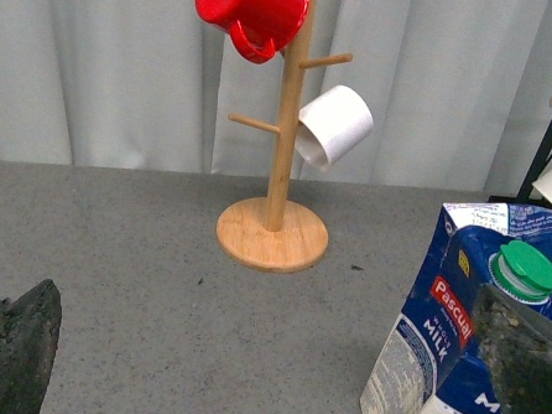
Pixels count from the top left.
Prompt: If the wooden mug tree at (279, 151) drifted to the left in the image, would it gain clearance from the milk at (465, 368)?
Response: yes

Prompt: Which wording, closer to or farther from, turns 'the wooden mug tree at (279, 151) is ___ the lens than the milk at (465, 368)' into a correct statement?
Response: farther from

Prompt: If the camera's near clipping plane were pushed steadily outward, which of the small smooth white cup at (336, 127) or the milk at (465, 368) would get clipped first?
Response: the milk

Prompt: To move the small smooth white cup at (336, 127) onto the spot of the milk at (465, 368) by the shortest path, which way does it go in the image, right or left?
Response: right

